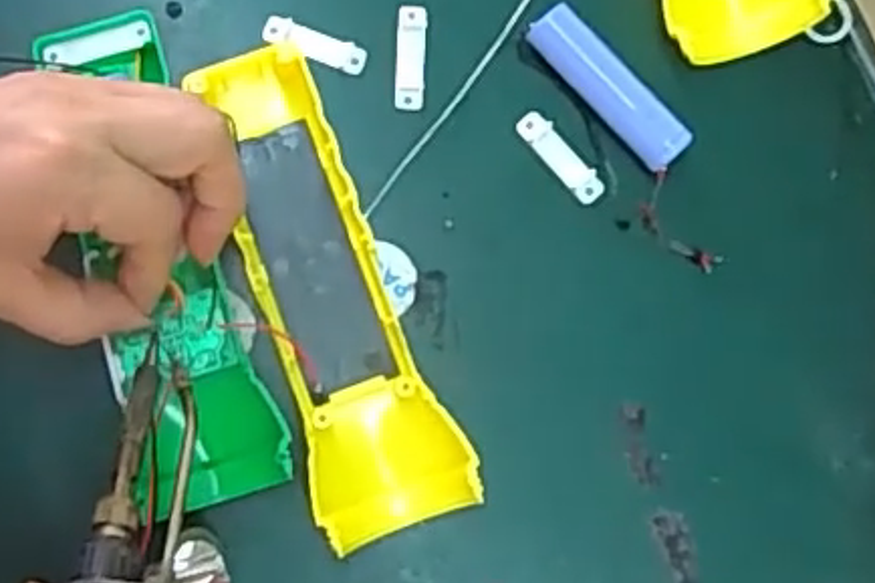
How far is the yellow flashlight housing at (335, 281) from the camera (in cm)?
38.4
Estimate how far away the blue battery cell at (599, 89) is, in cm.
40.0
